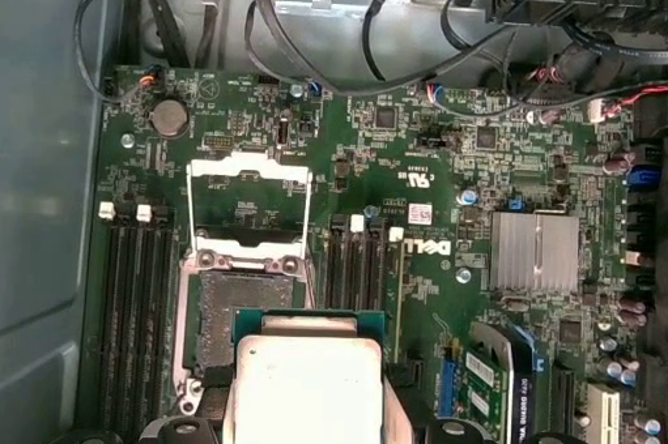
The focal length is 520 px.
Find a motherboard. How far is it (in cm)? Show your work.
Location: (250, 190)
Opposite edges: (91, 251), (624, 272)
Size in pixels = √((624 − 91)² + (272 − 251)²) = 533 px
Physical size ≈ 30.0 cm
Depth = focal length × physical size / size in pixels = 520 × 30.0 / 533 = 29.3 cm
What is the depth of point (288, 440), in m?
0.15
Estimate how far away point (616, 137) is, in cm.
29.4
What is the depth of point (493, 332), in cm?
23.9
